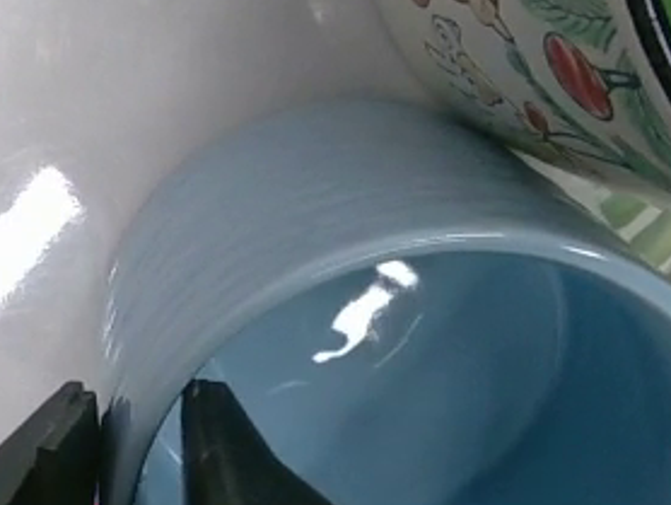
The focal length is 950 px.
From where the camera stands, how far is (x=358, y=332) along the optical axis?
0.654 feet

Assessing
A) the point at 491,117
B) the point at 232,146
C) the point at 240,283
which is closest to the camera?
the point at 240,283

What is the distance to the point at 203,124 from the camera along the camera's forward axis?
0.20m

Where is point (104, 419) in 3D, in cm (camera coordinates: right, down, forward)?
(-3.3, 2.4, 13.3)

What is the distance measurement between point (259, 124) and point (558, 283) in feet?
0.22

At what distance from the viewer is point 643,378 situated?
0.523ft

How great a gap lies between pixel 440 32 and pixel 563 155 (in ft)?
0.09

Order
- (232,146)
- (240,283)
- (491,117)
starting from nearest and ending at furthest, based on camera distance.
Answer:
(240,283) < (491,117) < (232,146)

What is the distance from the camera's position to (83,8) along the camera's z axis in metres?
0.19

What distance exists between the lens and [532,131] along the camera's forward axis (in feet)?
0.46

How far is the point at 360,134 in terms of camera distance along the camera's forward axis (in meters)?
0.17

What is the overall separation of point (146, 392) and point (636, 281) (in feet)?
0.20

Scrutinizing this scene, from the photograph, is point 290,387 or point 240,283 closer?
point 240,283

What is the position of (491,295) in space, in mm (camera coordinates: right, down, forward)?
(30, 9, 193)

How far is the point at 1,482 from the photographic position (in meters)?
0.09

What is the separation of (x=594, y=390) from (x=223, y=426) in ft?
0.28

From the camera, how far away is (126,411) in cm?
12.2

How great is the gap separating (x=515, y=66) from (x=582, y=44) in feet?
0.07

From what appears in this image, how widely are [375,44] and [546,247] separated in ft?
0.29

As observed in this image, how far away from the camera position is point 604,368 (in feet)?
0.57

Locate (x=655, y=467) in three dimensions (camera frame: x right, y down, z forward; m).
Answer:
(0.051, 0.035, 0.160)

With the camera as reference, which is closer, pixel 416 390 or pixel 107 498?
pixel 107 498

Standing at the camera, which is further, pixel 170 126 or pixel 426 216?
pixel 170 126
